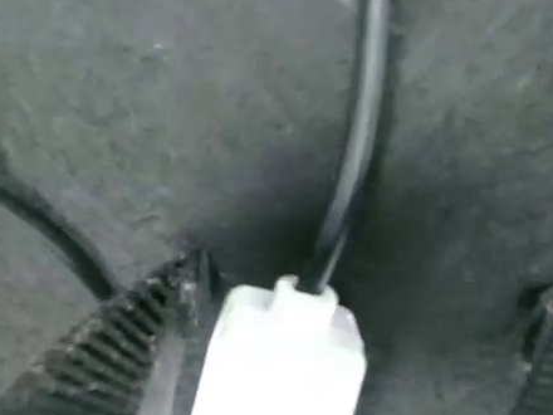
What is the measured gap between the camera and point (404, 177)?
0.11 meters

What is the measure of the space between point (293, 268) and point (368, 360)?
0.03 meters

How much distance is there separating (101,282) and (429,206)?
0.233 feet

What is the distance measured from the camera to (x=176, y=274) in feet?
0.38

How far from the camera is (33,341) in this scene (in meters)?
0.13

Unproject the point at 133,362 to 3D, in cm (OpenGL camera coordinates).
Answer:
(-2.4, -2.6, -9.5)

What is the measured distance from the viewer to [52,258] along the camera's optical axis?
12.1 cm

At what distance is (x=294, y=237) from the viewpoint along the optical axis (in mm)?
119

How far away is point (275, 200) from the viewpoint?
114 millimetres

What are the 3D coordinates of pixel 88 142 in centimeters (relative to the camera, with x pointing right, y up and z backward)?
(-3.6, 1.2, -10.6)

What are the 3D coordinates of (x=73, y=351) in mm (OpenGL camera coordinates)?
(-34, -24, -94)

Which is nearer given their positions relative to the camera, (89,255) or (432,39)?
(432,39)

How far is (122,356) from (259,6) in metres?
0.06

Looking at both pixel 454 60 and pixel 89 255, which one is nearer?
pixel 454 60

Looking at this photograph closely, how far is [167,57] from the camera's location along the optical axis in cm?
9.7

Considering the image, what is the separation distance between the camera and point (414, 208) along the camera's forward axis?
11.5 cm

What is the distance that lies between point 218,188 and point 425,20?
0.05 meters

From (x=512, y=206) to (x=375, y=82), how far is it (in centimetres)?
4.0

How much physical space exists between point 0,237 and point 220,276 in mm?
47

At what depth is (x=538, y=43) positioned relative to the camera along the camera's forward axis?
97 mm

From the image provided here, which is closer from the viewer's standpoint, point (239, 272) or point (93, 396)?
point (93, 396)
